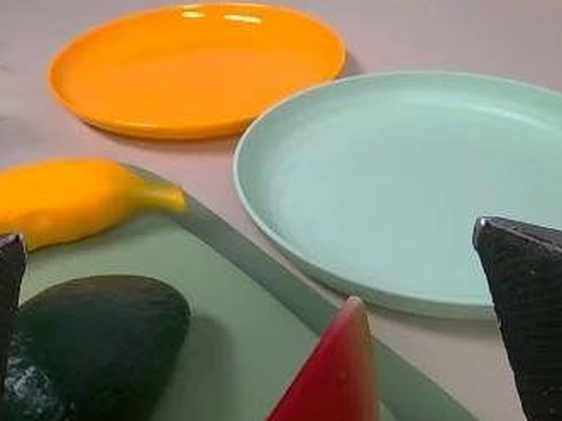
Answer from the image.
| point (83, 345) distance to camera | 19.9 cm |
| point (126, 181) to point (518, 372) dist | 23.4 cm |
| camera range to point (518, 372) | 9.5 cm |
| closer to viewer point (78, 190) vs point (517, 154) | point (78, 190) |
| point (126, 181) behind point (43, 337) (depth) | 10.3 cm |
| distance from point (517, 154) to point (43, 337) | 26.0 cm |
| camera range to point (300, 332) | 26.3 cm |
